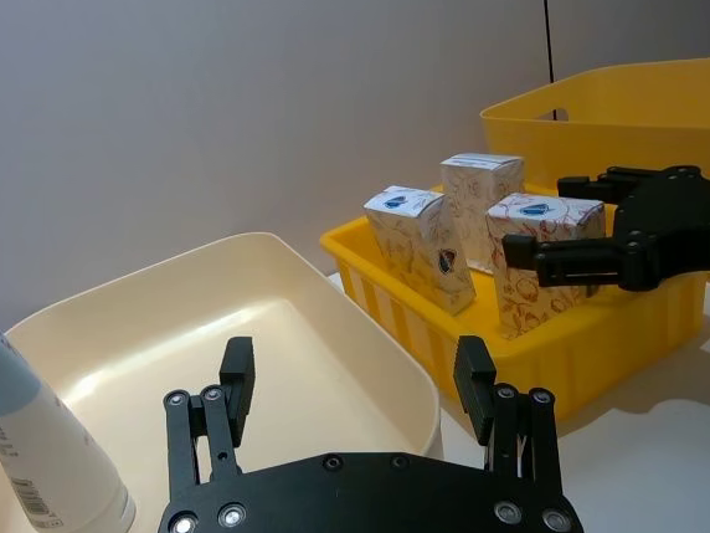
What is the depth value of the spot at [584, 158]? -> 407 millimetres
So how far away from us is the spot at [293, 139] in this picture? -> 469 millimetres
what is distance of the spot at [191, 37] to the camera -> 404 millimetres
Judging from the image, how far is the spot at [310, 323] from the spot at [293, 139]? -> 180 millimetres
